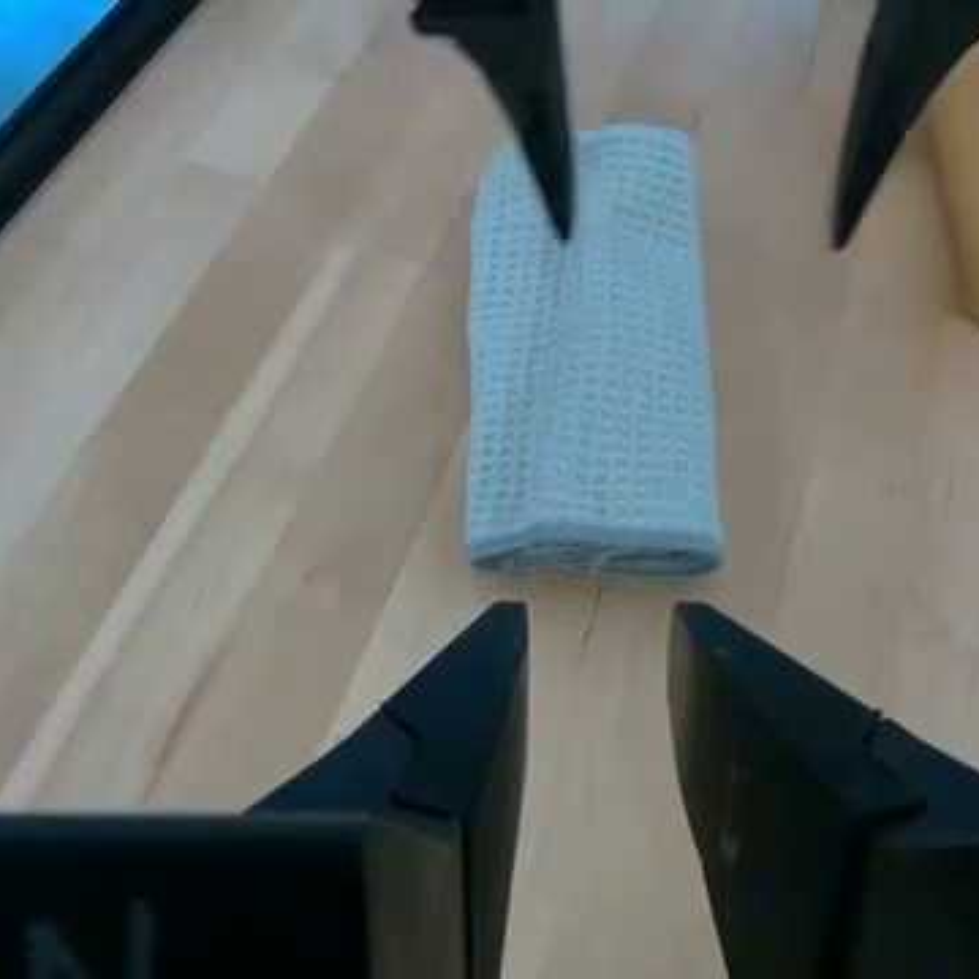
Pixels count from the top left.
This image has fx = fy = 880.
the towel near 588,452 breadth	4 inches
